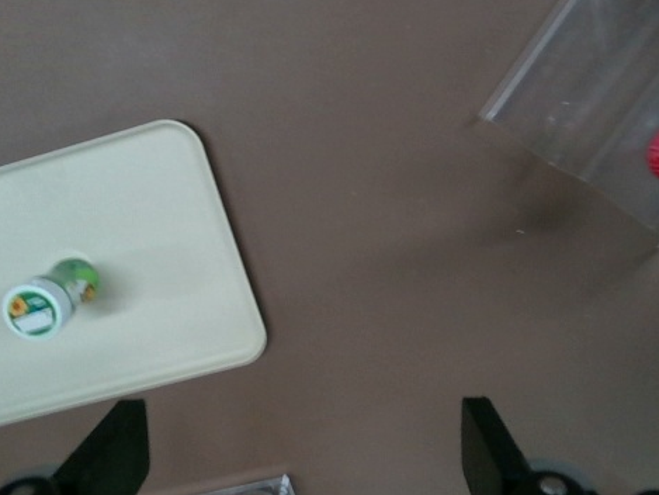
The estimated depth of pixel (458, 201) from the camera is 21.4 inches.
Pixel (233, 6) sits 19.4 inches from the camera.
The distance between the camera and pixel (600, 484) comes out to 25.1 inches.
From pixel (458, 201) to pixel (600, 484) it is 15.2 inches.
The z-distance from the camera to pixel (55, 66) is 20.3 inches.
Of pixel (533, 414) and pixel (70, 470), the one nearer the lens is pixel (70, 470).
In this image, the depth of pixel (635, 54) is roughly 19.4 inches.
The 3D distance between pixel (635, 54) and pixel (55, 66) comes to 21.9 inches.
